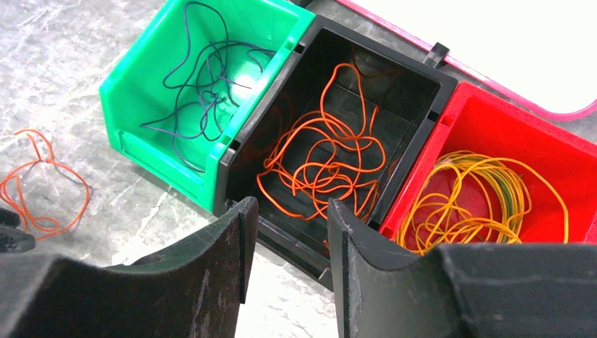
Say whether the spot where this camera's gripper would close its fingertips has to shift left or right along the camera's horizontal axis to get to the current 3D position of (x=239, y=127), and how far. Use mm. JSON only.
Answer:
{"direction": "left", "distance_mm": 42}

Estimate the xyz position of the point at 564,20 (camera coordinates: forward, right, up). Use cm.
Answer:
(22.3, 19.2, 10.8)

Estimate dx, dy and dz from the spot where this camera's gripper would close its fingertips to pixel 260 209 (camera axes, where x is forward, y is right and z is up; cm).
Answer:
(13.1, -3.4, -2.0)

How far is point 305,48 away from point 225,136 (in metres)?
0.09

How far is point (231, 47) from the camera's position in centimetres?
32.7

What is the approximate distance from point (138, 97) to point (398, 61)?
0.727ft

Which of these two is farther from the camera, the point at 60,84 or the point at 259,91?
the point at 60,84

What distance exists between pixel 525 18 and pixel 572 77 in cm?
5.7

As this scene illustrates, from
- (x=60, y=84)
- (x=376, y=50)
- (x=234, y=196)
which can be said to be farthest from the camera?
(x=60, y=84)

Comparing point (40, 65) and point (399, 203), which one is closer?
point (399, 203)

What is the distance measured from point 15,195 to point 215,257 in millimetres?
366

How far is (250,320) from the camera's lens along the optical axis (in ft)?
0.88

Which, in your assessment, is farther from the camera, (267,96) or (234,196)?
(234,196)

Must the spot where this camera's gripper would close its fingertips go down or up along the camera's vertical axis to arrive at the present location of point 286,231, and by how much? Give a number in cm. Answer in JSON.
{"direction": "down", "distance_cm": 3.1}

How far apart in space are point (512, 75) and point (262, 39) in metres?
0.23

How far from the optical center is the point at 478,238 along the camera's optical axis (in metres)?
0.26

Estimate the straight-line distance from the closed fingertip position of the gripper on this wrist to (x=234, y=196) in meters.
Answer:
0.12

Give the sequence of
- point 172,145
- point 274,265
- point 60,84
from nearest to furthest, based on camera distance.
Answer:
point 274,265 < point 172,145 < point 60,84

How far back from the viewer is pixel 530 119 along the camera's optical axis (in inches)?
8.20

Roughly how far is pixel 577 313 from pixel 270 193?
0.26m

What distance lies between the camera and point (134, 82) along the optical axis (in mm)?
258

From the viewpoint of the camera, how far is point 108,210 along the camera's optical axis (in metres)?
0.30

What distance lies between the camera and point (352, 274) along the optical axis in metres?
0.07

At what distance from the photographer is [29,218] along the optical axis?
1.012 feet

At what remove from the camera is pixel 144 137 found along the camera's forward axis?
29.9 cm

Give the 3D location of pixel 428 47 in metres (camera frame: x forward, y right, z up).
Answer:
(0.273, 0.112, 0.108)

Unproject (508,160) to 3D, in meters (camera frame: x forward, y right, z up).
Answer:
(0.239, 0.162, 0.006)
